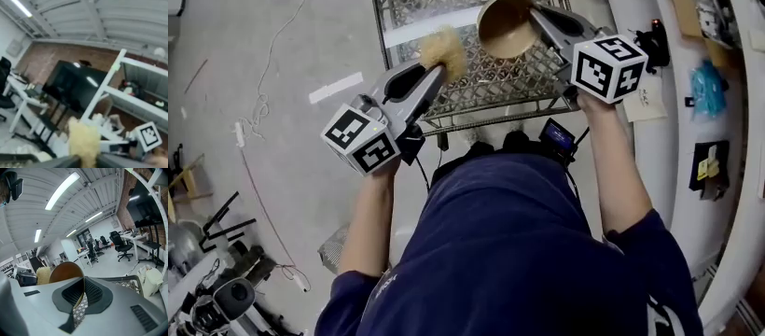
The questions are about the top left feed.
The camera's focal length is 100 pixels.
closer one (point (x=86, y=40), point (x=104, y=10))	Point (x=104, y=10).
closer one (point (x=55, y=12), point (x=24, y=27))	Point (x=55, y=12).
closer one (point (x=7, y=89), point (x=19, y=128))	Point (x=19, y=128).
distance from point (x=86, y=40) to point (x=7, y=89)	226 cm.
